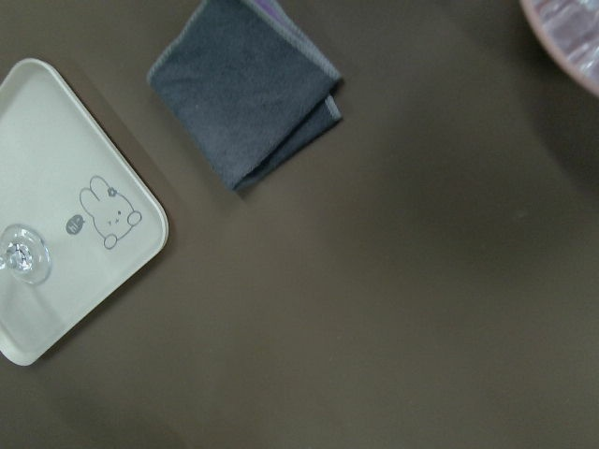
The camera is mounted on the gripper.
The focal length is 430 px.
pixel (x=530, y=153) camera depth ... 29 centimeters
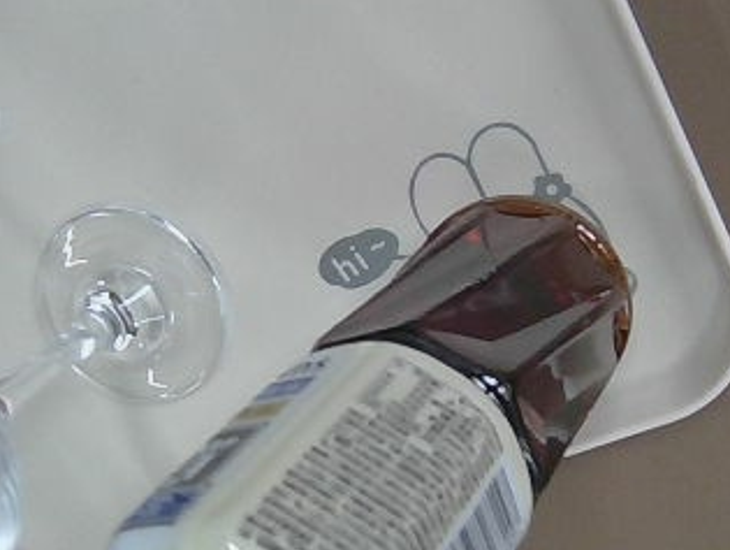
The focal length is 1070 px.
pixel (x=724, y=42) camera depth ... 29 centimeters
